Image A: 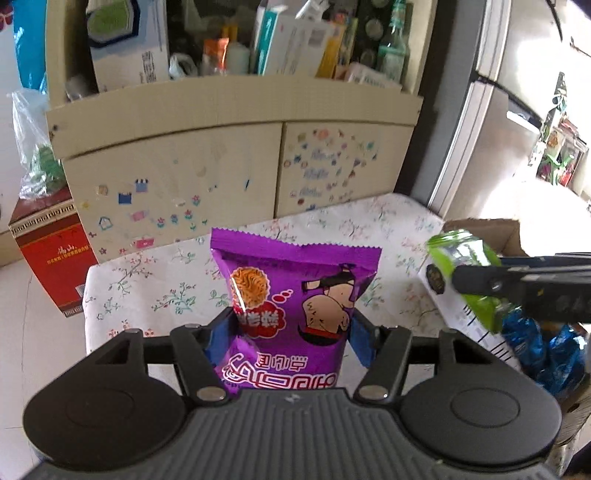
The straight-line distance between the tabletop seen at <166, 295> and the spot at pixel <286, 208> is 21.6 cm.
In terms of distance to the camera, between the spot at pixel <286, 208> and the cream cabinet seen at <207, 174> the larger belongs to the spot at pixel <286, 208>.
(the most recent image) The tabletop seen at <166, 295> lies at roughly 28.4 cm from the camera.
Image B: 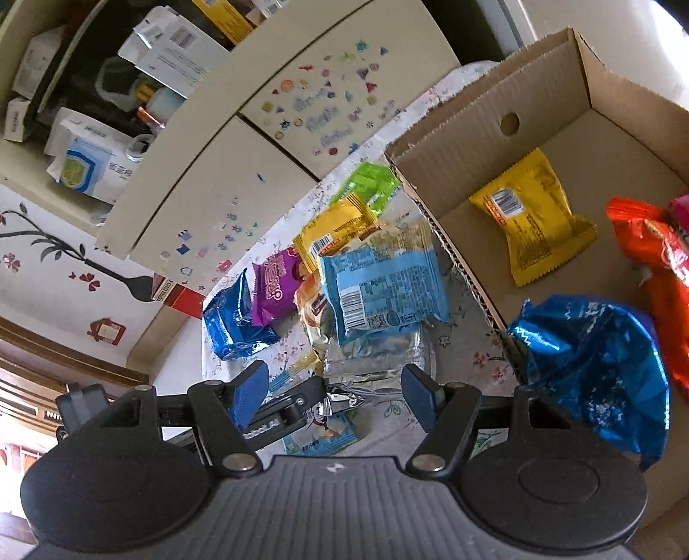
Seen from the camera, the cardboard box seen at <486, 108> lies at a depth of 17.5 cm.
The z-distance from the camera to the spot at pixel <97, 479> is 4.0 cm.
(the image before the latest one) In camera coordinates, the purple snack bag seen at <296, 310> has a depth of 13.0 cm.
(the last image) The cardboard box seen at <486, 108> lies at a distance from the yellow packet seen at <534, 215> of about 8.2 cm.
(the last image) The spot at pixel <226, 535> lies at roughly 3.6 cm from the camera.
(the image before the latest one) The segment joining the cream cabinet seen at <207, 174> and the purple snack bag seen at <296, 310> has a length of 24.2 cm.
